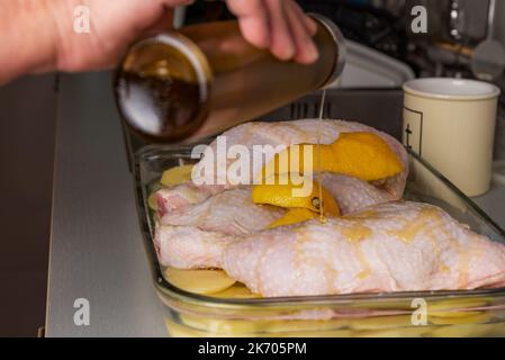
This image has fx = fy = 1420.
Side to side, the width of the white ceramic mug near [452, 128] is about 91 mm.
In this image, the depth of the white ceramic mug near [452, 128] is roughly 1318 mm.
